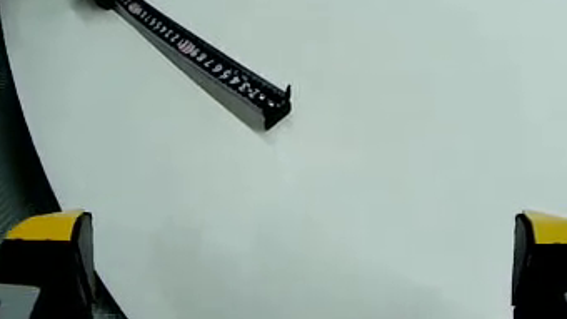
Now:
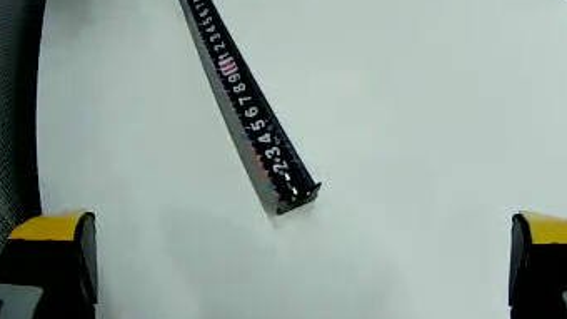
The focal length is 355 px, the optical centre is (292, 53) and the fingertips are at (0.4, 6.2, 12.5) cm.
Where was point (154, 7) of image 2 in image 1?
[106, 36]
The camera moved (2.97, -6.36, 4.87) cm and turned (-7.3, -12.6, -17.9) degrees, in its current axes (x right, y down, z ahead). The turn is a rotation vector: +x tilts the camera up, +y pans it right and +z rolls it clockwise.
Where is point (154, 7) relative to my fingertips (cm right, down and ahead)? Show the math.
In image 1: (106, 36)
Lens distortion: too large to triangulate
Depth ≈ 28.4 cm
Right of the camera ≈ -11.7 cm
Down from the camera ≈ -3.9 cm
Offset = (right, down, depth) − fingertips = (-11.7, -3.9, 28.4) − (0.4, 6.2, 12.5) = (-12.1, -10.1, 15.9) cm
Between the fingers? no
